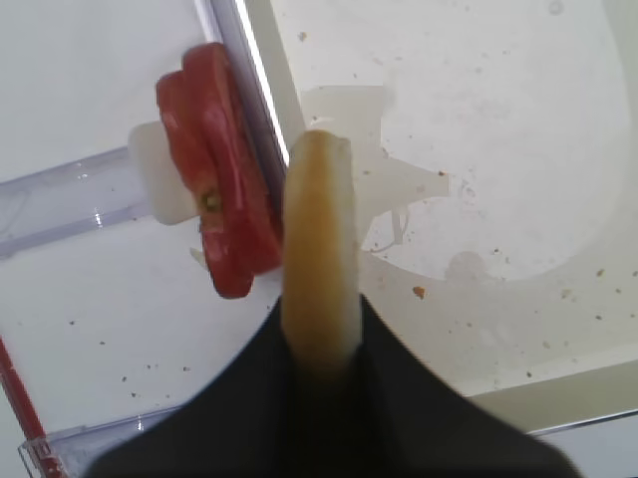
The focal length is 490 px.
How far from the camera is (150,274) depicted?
249 mm

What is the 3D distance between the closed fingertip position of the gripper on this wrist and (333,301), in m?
0.030

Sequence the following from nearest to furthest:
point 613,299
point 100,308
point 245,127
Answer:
point 245,127 → point 613,299 → point 100,308

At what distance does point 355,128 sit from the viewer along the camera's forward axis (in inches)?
8.83

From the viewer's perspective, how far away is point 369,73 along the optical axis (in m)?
0.218

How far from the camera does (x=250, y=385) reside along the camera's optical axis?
0.251 ft

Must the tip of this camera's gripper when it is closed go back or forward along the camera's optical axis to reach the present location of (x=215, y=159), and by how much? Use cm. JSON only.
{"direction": "forward", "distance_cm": 5.4}

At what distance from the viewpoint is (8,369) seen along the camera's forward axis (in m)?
0.265

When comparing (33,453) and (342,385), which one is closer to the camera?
(342,385)

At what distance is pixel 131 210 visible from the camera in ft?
0.793

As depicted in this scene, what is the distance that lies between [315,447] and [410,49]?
6.81 inches

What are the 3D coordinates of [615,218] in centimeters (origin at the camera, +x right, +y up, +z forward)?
(13.5, -0.1, 22.5)

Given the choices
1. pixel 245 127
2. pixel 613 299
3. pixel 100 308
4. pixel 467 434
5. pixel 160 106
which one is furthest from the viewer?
pixel 100 308

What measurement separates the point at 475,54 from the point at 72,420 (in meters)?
0.279

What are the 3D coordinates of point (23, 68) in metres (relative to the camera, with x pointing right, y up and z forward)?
(-0.138, 0.069, 0.229)

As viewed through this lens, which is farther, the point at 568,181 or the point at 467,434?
the point at 568,181

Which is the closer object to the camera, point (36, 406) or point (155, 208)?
point (155, 208)

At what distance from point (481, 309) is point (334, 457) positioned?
163mm

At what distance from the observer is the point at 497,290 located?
9.31 inches

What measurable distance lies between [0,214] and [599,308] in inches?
11.68

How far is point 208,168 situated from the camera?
17.9cm

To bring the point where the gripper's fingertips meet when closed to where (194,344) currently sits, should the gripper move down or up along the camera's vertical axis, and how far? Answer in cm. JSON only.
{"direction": "down", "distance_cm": 3.9}

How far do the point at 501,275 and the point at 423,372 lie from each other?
0.169m

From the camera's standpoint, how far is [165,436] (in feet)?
0.202

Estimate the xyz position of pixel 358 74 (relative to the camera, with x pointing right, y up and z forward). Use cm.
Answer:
(1.7, 6.4, 21.9)

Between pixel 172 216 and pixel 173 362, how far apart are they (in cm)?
10.8

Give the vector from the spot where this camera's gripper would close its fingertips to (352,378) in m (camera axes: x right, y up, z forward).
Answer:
(0.005, -0.002, -0.030)
